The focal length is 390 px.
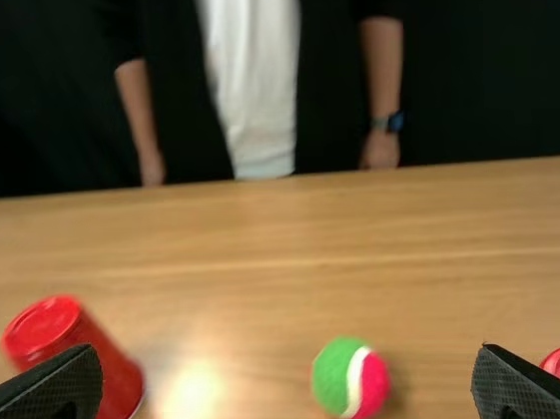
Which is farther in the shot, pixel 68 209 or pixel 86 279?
pixel 68 209

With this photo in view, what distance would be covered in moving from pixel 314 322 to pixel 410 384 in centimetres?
11.7

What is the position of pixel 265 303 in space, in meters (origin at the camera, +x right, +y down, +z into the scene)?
(-0.017, 0.112, 0.455)

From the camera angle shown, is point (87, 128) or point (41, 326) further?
point (87, 128)

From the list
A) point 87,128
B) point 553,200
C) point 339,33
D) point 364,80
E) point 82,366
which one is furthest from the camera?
point 87,128

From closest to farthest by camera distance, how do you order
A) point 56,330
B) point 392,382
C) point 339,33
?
point 56,330 < point 392,382 < point 339,33

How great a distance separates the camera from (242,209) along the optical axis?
0.633 m

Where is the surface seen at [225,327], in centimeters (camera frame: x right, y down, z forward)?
(-6.2, 13.4, 43.4)

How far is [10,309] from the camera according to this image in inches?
20.21

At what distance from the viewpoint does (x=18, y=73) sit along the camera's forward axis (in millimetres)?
842

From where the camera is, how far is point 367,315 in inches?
16.43

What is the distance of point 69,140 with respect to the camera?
0.916 meters

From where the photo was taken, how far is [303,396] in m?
0.350

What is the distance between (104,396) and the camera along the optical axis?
33.5 cm

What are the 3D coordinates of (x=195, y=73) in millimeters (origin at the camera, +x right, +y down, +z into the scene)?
(-144, -231, 666)

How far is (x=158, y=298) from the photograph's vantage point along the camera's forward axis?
489mm

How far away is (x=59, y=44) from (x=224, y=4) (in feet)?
1.385

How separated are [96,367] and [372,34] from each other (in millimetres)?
696

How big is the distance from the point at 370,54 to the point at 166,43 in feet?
1.144

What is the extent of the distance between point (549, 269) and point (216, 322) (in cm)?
38.5

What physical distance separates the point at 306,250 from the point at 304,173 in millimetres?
266

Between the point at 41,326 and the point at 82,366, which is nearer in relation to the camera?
the point at 82,366

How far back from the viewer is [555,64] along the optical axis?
2.553 ft
